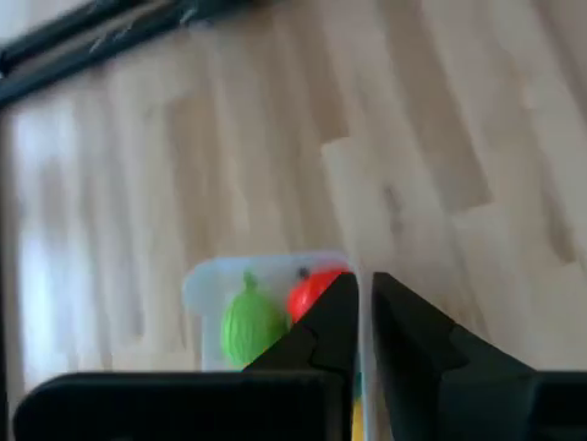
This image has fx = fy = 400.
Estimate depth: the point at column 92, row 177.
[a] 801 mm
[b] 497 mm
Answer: [b] 497 mm
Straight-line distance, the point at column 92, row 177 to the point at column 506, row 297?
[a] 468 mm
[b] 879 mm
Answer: [a] 468 mm
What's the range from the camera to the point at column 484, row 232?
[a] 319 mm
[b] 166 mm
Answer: [a] 319 mm
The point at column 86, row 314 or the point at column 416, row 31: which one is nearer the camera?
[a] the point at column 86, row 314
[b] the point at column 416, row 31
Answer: [b] the point at column 416, row 31
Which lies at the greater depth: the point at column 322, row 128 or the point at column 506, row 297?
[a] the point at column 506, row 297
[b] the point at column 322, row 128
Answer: [b] the point at column 322, row 128
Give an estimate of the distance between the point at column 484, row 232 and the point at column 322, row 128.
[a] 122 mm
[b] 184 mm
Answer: [b] 184 mm
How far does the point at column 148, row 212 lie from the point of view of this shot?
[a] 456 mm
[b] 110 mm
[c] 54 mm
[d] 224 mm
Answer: [a] 456 mm
